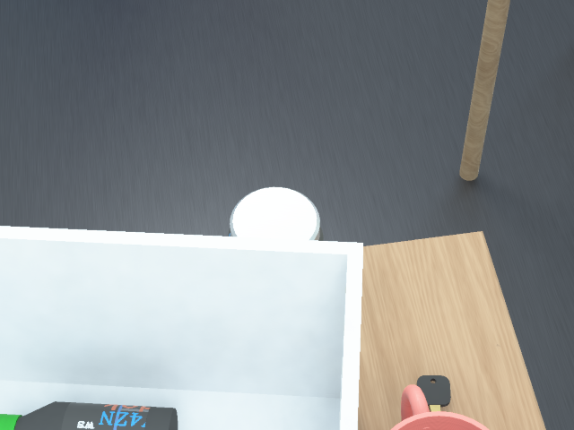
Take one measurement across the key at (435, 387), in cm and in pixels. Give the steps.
Physical size ≈ 2.4 cm
Edge pixels: (429, 375), (445, 405)
Size in the image = √((445 − 429)² + (405 − 375)²) = 34 px
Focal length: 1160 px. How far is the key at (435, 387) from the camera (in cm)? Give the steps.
Distance from the camera = focal length × physical size / size in the image = 1160 × 2.4 / 34 = 81.9 cm
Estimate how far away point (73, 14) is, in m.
1.975
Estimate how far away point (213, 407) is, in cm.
78.6
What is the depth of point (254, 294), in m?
0.696
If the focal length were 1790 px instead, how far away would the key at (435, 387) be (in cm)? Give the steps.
Distance from the camera = focal length × physical size / size in the image = 1790 × 2.4 / 34 = 126.4 cm
